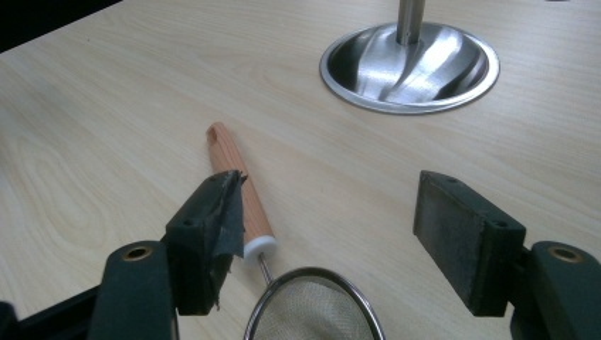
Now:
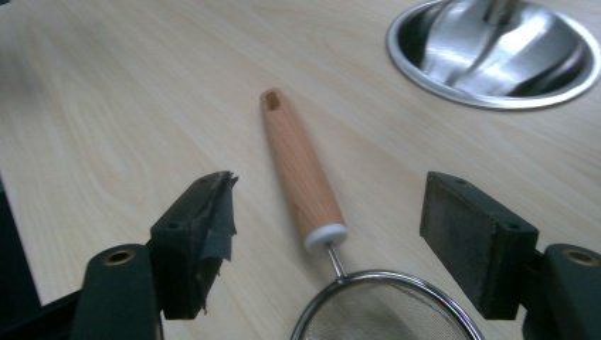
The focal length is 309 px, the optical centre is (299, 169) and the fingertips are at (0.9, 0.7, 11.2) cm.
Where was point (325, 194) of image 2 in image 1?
[258, 211]
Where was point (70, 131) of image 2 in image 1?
[26, 189]
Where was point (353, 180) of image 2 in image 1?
[296, 193]
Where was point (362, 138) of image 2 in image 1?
[303, 155]
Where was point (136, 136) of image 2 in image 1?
[94, 184]
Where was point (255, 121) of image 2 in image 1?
[206, 154]
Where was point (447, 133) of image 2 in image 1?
[378, 140]
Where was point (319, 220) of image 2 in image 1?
[255, 231]
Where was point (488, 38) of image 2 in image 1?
[406, 56]
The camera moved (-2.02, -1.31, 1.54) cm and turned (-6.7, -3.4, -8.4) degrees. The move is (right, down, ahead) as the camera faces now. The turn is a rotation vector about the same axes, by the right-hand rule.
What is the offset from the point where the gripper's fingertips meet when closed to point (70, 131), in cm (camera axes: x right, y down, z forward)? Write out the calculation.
Same point in image 1: (26, 189)
Lens distortion: small
Corrected for the turn = (26, 189) rotated by (6.7, 3.4, 8.4) degrees = (58, 116)
Disparity in y = 116 − 131 = -15 px
Pixels from centre = 116 − 169 = -53 px
Depth = (focal length × move down − pixels from centre × move ahead) ÷ disparity = (309 × (-1.31) − (-53) × 1.54) ÷ (-15) = (-404.79 − (-81.62)) ÷ (-15) = -323.17 ÷ (-15) = 21.5 cm
Right of the camera ≈ -16.2 cm
Down from the camera ≈ -2.7 cm
Offset = (right, down, depth) − fingertips = (-16.2, -2.7, 21.5) − (0.9, 0.7, 11.2) = (-17.1, -3.4, 10.3) cm
Between the fingers? no
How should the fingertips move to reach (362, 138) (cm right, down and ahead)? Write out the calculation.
Same point in image 1: (303, 155)
Lens distortion: small
Corrected for the turn = (303, 155) rotated by (6.7, 3.4, 8.4) degrees = (326, 121)
Disparity in x = 326 − 362 = -36 px
Pixels from centre = 326 − 299 = 27 px
Depth = (focal length × move right − pixels from centre × move ahead) ÷ disparity = (309 × (-2.02) − 27 × 1.54) ÷ (-36) = (-624.18 − 41.58) ÷ (-36) = -665.76 ÷ (-36) = 18.5 cm
Right of the camera = (x − centre x) × depth ÷ focal length = (362 − 299) × 18.5 ÷ 309 = 3.8 cm
Down from the camera = (y − centre y) × depth ÷ focal length = (138 − 169) × 18.5 ÷ 309 = -1.9 cm
Offset = (right, down, depth) − fingertips = (3.8, -1.9, 18.5) − (0.9, 0.7, 11.2) = (2.9, -2.6, 7.3) cm
Between the fingers? no
